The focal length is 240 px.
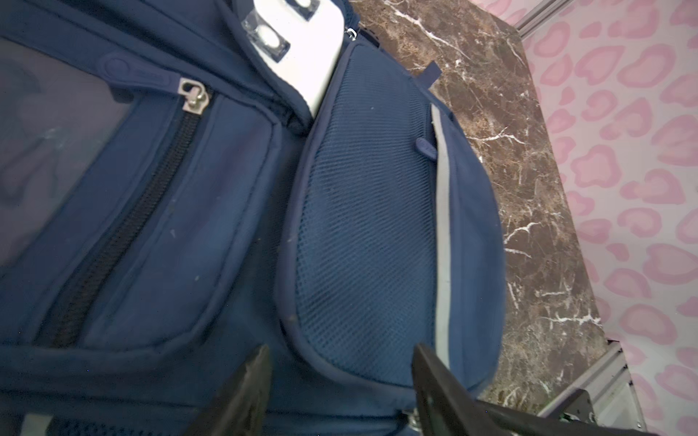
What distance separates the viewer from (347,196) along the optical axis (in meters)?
0.13

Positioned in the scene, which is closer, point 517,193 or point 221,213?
point 221,213

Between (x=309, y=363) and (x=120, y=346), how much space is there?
6.2 centimetres

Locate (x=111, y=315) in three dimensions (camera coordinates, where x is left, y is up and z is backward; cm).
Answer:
(7.5, -3.0, -8.0)

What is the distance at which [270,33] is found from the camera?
14.4 cm

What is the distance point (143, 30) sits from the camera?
112mm

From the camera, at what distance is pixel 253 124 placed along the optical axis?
4.66 inches

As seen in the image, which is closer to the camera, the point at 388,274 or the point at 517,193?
the point at 388,274

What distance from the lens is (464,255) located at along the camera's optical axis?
171 mm

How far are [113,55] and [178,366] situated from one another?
4.86 inches

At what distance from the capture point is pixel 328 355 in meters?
0.10

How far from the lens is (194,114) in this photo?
0.11 m

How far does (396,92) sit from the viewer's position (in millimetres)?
204

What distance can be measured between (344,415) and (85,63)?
182 millimetres

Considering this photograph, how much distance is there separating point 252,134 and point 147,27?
0.216 feet

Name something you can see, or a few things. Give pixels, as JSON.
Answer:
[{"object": "mesh pocket", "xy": [370, 226]}]

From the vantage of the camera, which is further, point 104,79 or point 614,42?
point 614,42

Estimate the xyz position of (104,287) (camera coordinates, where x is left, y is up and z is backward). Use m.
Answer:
(0.080, -0.022, -0.083)
